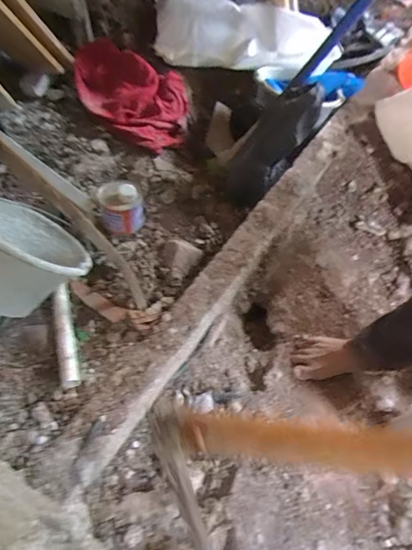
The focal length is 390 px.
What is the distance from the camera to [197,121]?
125.7 centimetres

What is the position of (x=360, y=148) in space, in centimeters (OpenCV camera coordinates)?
(42.8, -35.1, 108.1)

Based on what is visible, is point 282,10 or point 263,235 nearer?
point 263,235

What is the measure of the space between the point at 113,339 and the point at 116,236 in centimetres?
25.5

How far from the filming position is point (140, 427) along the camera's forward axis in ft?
2.58

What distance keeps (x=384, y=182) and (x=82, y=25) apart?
982 mm

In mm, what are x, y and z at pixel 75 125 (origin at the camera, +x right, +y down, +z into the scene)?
(-366, -420, 1095)

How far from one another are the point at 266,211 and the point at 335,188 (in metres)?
0.25

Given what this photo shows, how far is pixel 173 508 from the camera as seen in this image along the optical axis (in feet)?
2.33

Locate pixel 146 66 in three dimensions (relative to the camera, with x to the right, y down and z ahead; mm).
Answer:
(-174, -610, 1143)

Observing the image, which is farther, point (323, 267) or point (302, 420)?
point (323, 267)

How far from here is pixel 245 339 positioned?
0.91 metres

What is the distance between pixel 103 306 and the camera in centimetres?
82.5

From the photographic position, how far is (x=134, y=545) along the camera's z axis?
66.5cm

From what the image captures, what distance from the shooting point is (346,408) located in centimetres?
83.7

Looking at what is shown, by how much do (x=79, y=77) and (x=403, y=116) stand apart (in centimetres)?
89.7

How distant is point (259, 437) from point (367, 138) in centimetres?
95.7

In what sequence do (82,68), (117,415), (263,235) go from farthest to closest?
(82,68), (263,235), (117,415)

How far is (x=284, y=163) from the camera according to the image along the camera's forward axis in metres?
1.03

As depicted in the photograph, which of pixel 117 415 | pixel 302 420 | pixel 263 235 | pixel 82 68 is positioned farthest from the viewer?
pixel 82 68

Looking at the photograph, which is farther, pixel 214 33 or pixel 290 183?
pixel 214 33

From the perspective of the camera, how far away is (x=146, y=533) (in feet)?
2.23

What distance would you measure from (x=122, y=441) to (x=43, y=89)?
987 mm
